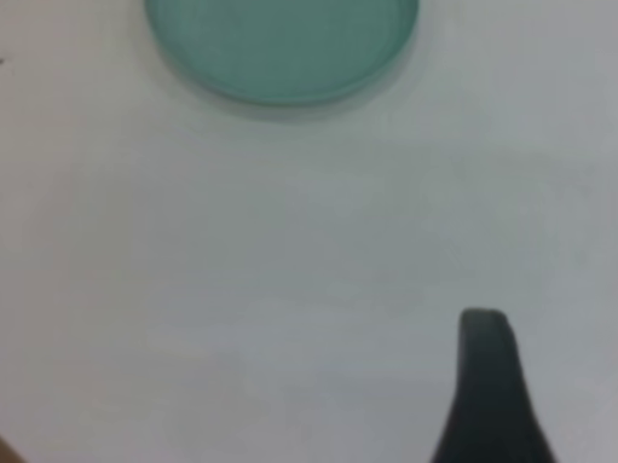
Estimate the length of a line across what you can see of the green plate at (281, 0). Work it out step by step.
Actual size ≈ 20.3 cm
Opposite edges: (144, 2), (417, 2)
Size in pixels = 417 - 144 = 273 px
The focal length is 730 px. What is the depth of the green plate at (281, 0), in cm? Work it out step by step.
Distance from the camera = focal length * actual size / size in pixels = 730 * 20.3 / 273 = 54.3 cm
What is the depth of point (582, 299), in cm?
45.8
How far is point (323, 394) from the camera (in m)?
0.419
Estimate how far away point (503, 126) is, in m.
0.521
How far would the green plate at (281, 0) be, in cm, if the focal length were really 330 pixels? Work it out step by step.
Distance from the camera = focal length * actual size / size in pixels = 330 * 20.3 / 273 = 24.5 cm
